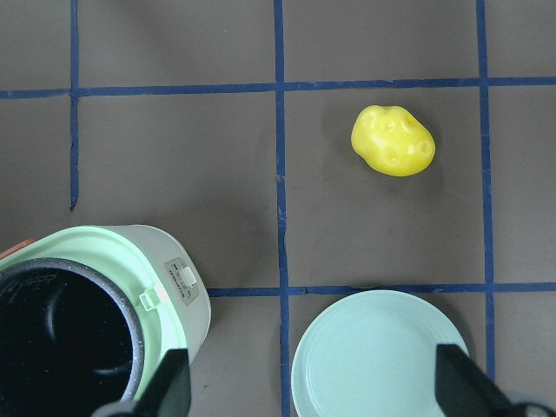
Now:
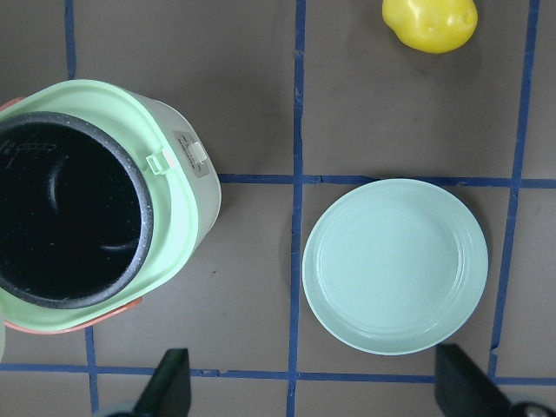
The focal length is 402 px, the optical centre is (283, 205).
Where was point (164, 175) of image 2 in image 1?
[155, 309]
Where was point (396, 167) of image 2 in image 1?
[376, 276]
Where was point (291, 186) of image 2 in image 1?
[278, 298]
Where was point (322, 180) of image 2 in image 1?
[307, 291]
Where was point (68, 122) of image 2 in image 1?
[69, 267]
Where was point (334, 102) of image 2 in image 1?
[314, 219]
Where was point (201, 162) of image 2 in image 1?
[191, 286]
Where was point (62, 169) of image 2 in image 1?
[60, 295]
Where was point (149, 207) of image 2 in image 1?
[141, 342]
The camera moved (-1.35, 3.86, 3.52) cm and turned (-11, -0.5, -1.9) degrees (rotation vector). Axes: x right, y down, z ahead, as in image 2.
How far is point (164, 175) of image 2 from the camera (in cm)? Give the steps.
Same point in image 1: (155, 309)
Lens distortion: small
Corrected for the turn = (155, 309) rotated by (11, 0.5, 1.9) degrees = (161, 225)
Shift in y = 225 - 175 = 50 px
Pixels from centre = 225 - 205 = 20 px
Depth = (focal length · move down - pixels from centre · move ahead) / shift = (402 · 3.86 - 20 · 3.52) / 50 = (1551.72 - 70.4) / 50 = 1481.32 / 50 = 29.6 cm
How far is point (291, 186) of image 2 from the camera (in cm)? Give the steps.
Same point in image 1: (278, 298)
Lens distortion: small
Corrected for the turn = (278, 298) rotated by (11, 0.5, 1.9) degrees = (280, 219)
Shift in y = 219 - 186 = 33 px
Pixels from centre = 219 - 205 = 14 px
Depth = (focal length · move down - pixels from centre · move ahead) / shift = (402 · 3.86 - 14 · 3.52) / 33 = (1551.72 - 49.28) / 33 = 1502.44 / 33 = 45.5 cm
